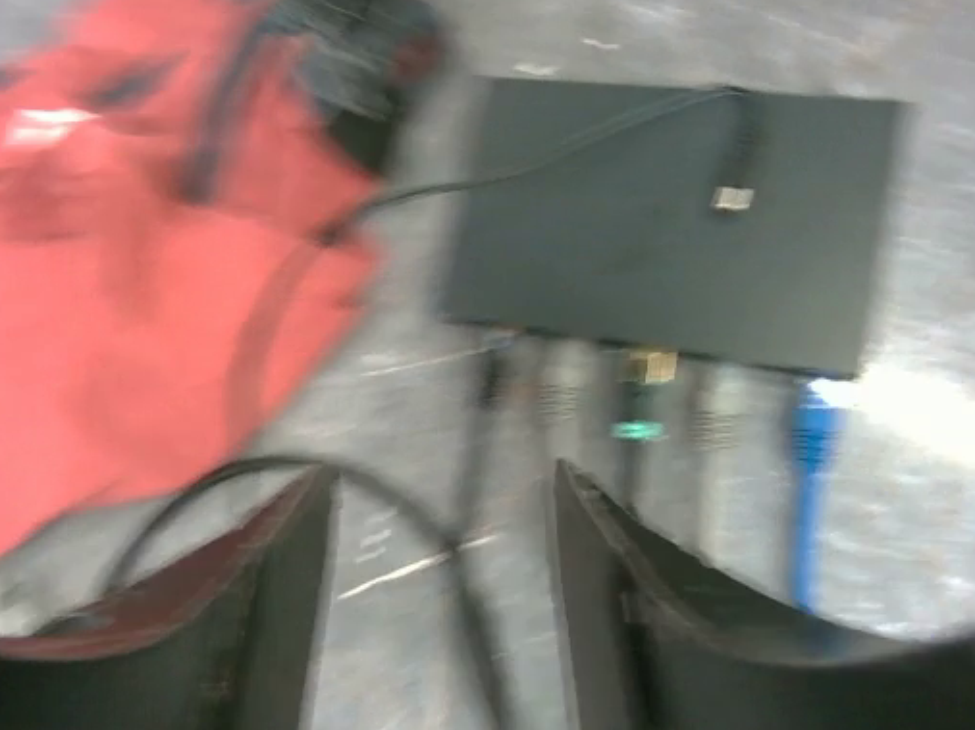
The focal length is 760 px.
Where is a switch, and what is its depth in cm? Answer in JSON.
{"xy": [679, 228], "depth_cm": 27.9}
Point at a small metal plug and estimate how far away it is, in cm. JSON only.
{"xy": [733, 197], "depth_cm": 27.5}
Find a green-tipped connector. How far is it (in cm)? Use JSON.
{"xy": [640, 430], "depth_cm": 28.5}
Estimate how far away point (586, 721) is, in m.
0.111
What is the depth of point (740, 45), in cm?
30.7
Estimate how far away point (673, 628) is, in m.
0.074
